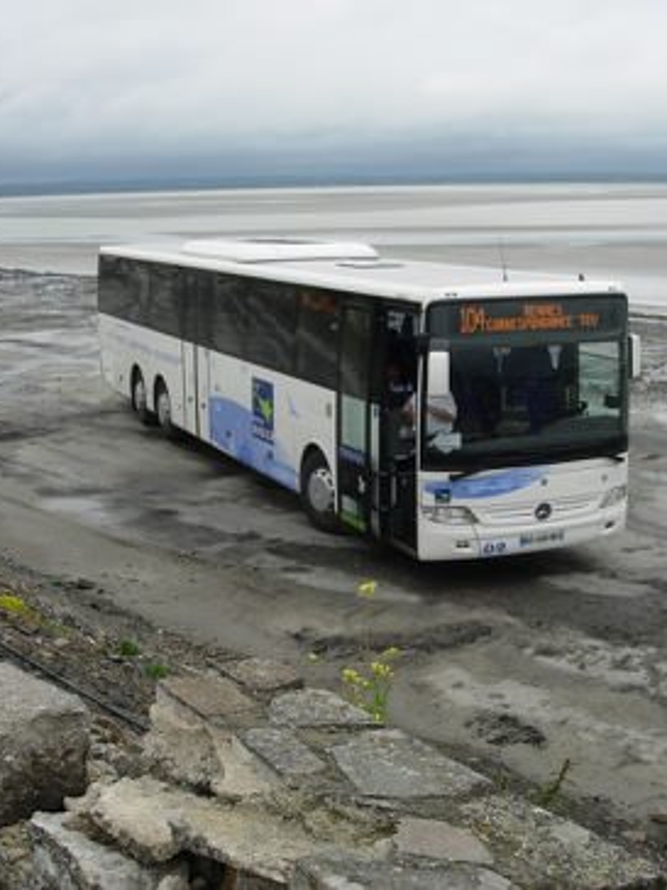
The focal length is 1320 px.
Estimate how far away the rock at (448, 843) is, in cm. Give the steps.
Edge pixels: (391, 838), (491, 854)
Real size ~ 38.7 cm
Size in pixels = sqrt((491 - 391)**2 + (854 - 838)**2) = 101 px
Depth = focal length * real size / size in pixels = 1320 * 38.7 / 101 = 505.8 cm
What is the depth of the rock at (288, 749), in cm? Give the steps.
Edge pixels: (255, 727), (312, 776)
Real size ~ 33.3 cm
Size in pixels = sqrt((312 - 255)**2 + (776 - 727)**2) = 75 px
Depth = focal length * real size / size in pixels = 1320 * 33.3 / 75 = 586.1 cm
